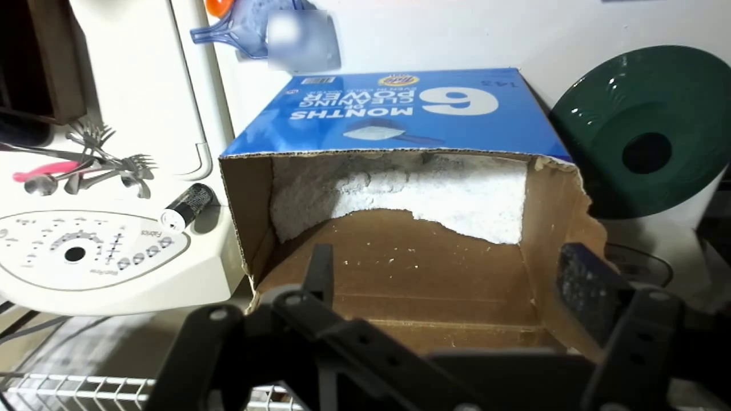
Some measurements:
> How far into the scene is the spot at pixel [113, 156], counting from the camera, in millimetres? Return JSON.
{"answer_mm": 656}
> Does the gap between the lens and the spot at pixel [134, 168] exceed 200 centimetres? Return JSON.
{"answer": false}
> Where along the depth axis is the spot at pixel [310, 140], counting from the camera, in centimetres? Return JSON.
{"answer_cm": 36.2}
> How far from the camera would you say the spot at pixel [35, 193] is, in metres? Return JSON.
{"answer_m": 0.700}
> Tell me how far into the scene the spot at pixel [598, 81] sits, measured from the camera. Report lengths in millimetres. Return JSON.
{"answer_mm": 508}
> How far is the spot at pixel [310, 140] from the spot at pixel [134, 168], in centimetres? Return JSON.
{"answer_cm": 43.6}
